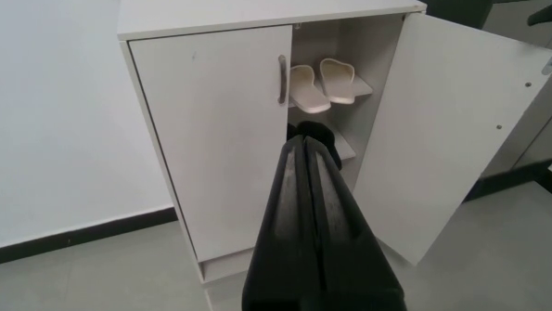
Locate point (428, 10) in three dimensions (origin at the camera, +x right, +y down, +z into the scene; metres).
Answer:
(0.351, -0.335, 0.701)

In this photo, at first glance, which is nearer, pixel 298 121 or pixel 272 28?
pixel 272 28

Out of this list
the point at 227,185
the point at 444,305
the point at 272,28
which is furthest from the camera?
the point at 444,305

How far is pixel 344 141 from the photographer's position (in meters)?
0.875

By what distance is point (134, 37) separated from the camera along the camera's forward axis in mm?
389

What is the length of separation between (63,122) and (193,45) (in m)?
0.488

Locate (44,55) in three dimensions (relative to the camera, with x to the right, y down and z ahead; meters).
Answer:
(-0.467, -0.203, 0.620)

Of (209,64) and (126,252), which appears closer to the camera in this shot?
(209,64)

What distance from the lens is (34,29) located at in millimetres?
589

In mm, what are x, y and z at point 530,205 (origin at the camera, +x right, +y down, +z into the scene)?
(975, 192, 1150)

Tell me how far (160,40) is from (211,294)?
2.401 ft

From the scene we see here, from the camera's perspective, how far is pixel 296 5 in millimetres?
474

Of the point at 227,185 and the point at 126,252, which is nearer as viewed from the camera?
the point at 227,185

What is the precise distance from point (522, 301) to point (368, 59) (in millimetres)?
883

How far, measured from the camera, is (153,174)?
2.934ft

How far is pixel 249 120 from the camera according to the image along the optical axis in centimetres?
54.2

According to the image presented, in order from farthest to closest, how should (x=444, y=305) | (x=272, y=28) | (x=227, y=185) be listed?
(x=444, y=305)
(x=227, y=185)
(x=272, y=28)

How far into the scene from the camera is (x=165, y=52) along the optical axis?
1.364 ft

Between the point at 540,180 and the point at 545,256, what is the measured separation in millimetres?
431

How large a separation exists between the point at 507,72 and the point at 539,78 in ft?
0.135

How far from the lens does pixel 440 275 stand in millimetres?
951

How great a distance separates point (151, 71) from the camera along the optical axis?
0.425m

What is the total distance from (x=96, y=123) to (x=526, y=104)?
34.19 inches
